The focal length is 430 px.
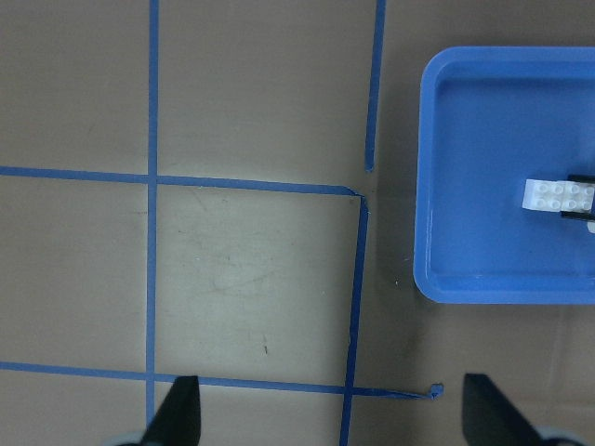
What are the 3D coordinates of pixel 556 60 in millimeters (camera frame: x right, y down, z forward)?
(257, -164, 430)

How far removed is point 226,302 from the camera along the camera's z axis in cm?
51.0

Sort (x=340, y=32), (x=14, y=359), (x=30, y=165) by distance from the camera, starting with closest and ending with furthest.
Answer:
(x=340, y=32)
(x=30, y=165)
(x=14, y=359)

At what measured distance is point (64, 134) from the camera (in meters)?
0.485

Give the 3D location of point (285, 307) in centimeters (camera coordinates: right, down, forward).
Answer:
(-1.7, 9.7, 50.9)

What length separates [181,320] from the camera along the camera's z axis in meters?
0.514

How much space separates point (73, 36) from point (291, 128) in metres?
0.257

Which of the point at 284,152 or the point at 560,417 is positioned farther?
the point at 560,417

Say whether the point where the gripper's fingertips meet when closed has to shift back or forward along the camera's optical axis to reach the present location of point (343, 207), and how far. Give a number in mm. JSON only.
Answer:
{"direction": "forward", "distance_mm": 329}

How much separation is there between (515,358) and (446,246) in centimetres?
16.1

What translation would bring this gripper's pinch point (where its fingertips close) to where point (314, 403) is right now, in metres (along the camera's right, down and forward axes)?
(0.006, 0.161, 0.366)

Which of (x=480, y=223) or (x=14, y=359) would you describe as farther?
(x=14, y=359)

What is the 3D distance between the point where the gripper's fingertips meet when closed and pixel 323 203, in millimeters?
339

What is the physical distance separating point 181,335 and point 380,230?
0.267 meters

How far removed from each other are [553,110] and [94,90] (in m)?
0.504

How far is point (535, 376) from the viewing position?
514 millimetres

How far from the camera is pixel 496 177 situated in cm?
47.9

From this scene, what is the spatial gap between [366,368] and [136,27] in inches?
18.39

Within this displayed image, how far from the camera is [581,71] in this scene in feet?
1.478

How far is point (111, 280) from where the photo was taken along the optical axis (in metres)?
0.509

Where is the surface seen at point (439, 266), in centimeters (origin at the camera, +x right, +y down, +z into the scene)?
(16.0, 4.8, 49.6)

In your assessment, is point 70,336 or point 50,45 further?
point 70,336

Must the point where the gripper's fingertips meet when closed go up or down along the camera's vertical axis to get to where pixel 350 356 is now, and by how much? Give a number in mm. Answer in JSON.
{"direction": "down", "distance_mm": 100}

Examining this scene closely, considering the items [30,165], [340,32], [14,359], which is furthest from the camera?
[14,359]

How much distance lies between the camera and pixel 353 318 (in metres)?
0.509

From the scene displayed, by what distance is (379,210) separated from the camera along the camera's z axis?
1.603 ft

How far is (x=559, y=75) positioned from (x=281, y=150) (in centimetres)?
30.8
